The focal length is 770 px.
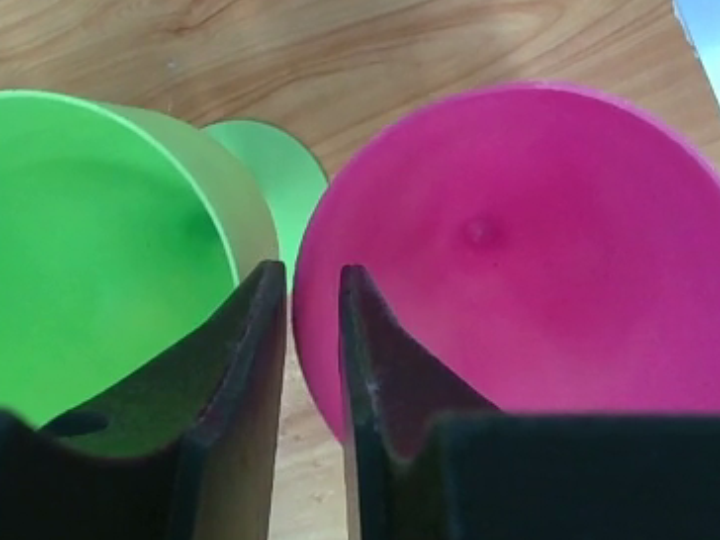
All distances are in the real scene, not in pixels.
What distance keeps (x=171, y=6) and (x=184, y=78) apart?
0.095 ft

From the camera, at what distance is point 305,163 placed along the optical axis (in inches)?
11.78

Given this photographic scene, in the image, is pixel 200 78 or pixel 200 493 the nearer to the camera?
pixel 200 493

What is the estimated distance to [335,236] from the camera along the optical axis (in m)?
0.157

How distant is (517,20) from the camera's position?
28.6 cm

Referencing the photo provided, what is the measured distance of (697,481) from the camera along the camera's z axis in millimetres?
33

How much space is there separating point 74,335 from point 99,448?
0.498 feet

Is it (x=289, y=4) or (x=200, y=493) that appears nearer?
(x=200, y=493)

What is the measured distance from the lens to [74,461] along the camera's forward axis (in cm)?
4.2

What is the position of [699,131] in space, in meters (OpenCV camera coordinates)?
(0.128, -0.052, 0.287)

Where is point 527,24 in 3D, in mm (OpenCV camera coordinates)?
(64, -93, 286)

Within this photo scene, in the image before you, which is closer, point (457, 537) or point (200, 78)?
point (457, 537)

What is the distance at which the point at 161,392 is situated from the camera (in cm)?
8.6

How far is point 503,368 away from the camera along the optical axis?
0.583 feet

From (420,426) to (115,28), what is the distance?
0.885 feet

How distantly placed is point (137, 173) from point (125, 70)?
0.098m

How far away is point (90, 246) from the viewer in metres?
0.222
